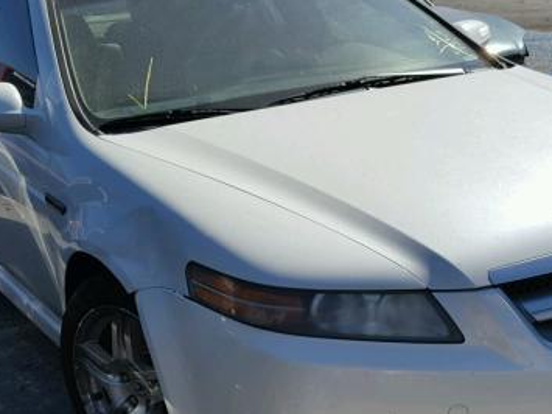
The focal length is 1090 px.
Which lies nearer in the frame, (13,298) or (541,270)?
(541,270)

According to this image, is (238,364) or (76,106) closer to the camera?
(238,364)

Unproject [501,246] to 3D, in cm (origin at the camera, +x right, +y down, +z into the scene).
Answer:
(55, 10, 263)

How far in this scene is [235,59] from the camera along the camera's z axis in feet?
12.8

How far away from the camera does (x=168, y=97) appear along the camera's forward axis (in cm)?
371

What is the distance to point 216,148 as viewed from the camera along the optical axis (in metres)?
3.29

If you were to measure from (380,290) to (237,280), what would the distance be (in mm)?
353

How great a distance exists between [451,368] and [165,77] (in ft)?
5.59

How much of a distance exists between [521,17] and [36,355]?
43.0ft

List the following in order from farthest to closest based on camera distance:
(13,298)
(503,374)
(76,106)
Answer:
(13,298)
(76,106)
(503,374)

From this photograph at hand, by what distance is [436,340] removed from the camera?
2538 millimetres

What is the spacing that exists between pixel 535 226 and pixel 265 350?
744mm

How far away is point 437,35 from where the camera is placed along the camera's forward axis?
4322 mm

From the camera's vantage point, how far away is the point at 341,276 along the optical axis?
2.60 meters

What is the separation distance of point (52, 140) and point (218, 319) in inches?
47.1

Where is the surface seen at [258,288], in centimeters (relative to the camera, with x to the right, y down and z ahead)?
(-4, 20, 264)

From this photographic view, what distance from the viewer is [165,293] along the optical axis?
284 cm

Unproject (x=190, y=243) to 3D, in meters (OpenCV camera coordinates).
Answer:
(-0.22, 0.09, 2.81)

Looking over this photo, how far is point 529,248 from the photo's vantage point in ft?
8.61

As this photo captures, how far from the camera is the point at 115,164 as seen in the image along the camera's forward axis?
326cm

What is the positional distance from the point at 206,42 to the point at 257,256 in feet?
4.69

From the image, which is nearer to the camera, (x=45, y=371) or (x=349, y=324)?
(x=349, y=324)

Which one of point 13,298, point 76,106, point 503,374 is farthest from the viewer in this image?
point 13,298
